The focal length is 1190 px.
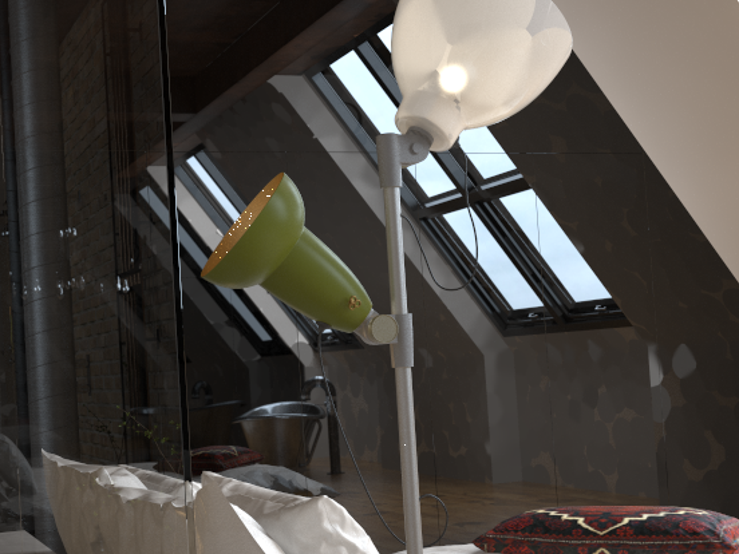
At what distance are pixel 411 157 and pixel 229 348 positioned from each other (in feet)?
12.2

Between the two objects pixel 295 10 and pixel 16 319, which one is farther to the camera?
pixel 295 10

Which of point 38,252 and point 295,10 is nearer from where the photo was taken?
point 38,252

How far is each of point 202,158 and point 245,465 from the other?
1397 mm

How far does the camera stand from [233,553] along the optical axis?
6.53 feet

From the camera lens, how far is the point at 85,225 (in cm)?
188

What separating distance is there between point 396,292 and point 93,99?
56cm

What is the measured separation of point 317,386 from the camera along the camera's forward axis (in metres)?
5.48

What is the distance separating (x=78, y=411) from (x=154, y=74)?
29.4 inches

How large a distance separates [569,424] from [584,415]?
10cm

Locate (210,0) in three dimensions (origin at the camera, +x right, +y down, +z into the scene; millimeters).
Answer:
(-726, -1264, 5425)

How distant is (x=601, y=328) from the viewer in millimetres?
6155

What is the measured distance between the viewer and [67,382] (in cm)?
206

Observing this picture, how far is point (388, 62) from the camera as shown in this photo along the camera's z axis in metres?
5.78

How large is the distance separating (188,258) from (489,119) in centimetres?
367

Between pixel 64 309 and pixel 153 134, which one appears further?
pixel 64 309

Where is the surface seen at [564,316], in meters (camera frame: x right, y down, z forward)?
(0.97, 0.20, 6.07)

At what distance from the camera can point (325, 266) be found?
160 cm

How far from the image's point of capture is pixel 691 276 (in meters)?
6.41

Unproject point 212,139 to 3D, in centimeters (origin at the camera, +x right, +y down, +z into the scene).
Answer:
(-71, -62, 537)

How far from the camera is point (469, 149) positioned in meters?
5.92

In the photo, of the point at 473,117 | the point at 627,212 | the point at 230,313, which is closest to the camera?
the point at 473,117

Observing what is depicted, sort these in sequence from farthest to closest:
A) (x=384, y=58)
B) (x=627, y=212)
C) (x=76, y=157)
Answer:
(x=627, y=212) > (x=384, y=58) > (x=76, y=157)
